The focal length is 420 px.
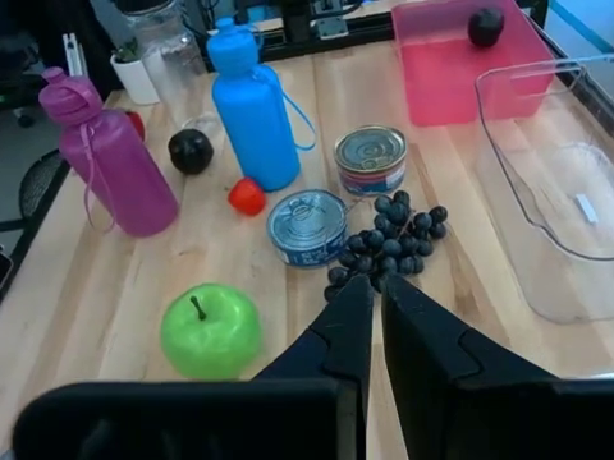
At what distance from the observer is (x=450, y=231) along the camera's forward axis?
0.425 meters

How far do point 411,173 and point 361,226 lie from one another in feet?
0.333

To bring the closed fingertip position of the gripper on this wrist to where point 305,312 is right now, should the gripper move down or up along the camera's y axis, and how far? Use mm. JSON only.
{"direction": "down", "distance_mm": 60}

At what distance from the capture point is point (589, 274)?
0.359 meters

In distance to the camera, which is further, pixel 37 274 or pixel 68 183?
pixel 68 183

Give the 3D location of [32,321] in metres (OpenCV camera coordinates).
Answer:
(-0.284, 0.095, 0.457)

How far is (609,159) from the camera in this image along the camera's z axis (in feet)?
1.467

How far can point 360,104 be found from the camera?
0.613 meters

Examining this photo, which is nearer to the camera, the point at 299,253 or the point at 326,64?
the point at 299,253

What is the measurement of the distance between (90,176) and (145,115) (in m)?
0.308

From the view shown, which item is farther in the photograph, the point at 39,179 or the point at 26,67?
the point at 39,179

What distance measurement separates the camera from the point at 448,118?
53.6cm

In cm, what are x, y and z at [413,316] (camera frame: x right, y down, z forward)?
(2.1, 1.7, 7.9)

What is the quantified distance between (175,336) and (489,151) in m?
0.367

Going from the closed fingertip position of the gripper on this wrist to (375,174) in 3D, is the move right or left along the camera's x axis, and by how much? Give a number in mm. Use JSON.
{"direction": "right", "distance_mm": 56}

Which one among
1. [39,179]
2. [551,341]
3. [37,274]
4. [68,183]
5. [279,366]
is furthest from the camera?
[39,179]

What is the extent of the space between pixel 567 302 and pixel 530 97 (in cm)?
28.1

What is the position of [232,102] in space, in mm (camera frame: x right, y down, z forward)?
(-74, -128, 425)

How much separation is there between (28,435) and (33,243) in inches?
23.26

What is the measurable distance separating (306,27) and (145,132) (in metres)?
0.327

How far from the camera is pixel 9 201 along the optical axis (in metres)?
2.187

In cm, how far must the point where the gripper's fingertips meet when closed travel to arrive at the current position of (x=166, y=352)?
27.2

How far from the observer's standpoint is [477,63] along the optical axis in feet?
2.063

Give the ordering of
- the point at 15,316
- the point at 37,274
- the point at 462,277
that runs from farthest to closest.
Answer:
the point at 37,274 > the point at 15,316 > the point at 462,277

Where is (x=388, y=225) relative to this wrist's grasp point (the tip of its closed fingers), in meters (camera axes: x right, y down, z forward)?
(0.059, -0.022, 0.290)

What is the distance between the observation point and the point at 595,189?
0.423 m

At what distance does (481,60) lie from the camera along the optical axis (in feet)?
2.064
